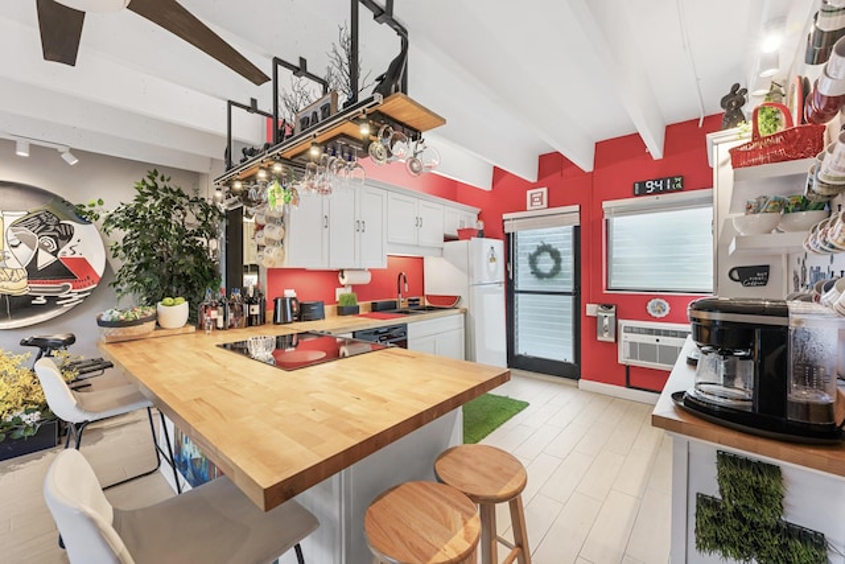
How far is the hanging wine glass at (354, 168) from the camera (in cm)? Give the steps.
Opposite edges: (352, 148), (352, 184)
Real size ~ 20.2 cm
Size in pixels = 184 - 148 = 36 px
Focal length ~ 340 px
Depth = focal length * real size / size in pixels = 340 * 20.2 / 36 = 190.8 cm
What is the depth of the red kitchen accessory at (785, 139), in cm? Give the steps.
Opposite edges: (729, 150), (824, 136)
Real size ~ 38.8 cm
Size in pixels = sqrt((824 - 729)**2 + (150 - 136)**2) = 96 px
Depth = focal length * real size / size in pixels = 340 * 38.8 / 96 = 137.4 cm
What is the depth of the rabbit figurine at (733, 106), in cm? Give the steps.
Opposite edges: (735, 83), (732, 128)
Real size ~ 27.0 cm
Size in pixels = sqrt((735 - 732)**2 + (128 - 83)**2) = 45 px
Depth = focal length * real size / size in pixels = 340 * 27.0 / 45 = 204.0 cm
